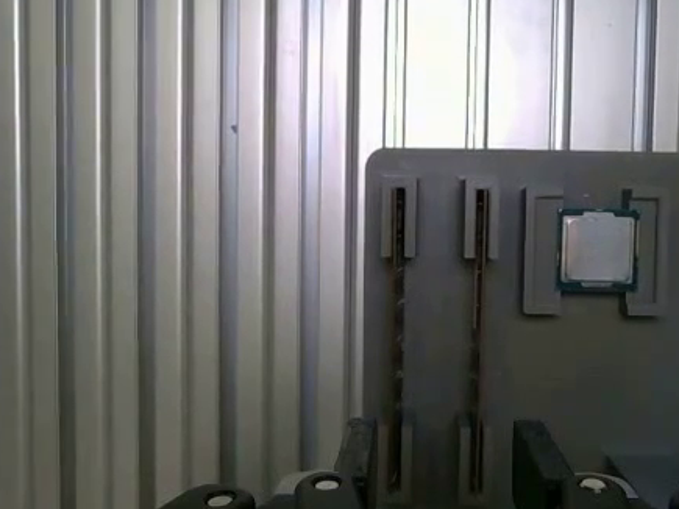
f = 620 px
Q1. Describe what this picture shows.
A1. A grey holder with a square processor chip and two thin upright boards in slots sits against a ridged metal surface, with dark gripper fingers at the bottom edge.

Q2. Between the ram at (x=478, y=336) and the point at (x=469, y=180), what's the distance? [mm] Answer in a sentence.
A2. That's roughly 72 millimeters.

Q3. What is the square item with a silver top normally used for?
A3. It is a processor, used to carry out a computer's instructions.

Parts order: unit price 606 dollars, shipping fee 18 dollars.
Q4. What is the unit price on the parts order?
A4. The unit price is 606 dollars.

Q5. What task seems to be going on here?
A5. Handling computer parts with a gripper

